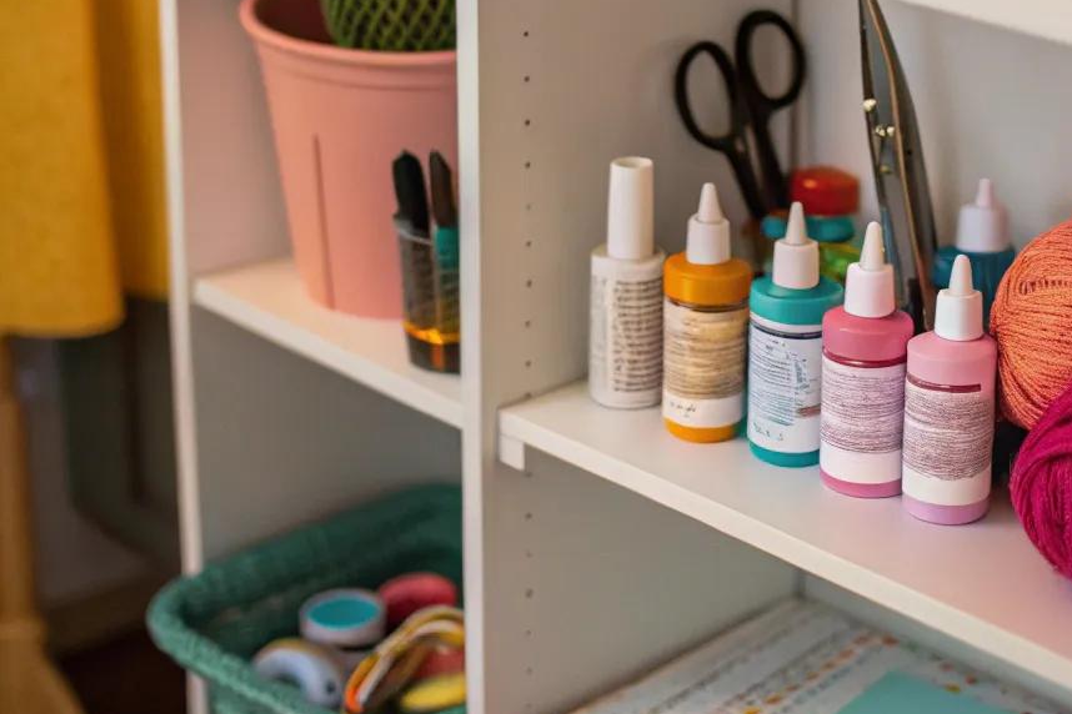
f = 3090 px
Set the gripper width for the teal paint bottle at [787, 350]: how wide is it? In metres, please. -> around 0.03 meters
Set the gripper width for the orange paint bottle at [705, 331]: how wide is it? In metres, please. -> around 0.04 meters
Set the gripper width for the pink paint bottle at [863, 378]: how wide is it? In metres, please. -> around 0.04 meters
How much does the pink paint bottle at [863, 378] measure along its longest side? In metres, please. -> around 0.12 meters
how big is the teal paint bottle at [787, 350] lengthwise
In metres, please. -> around 0.12 meters
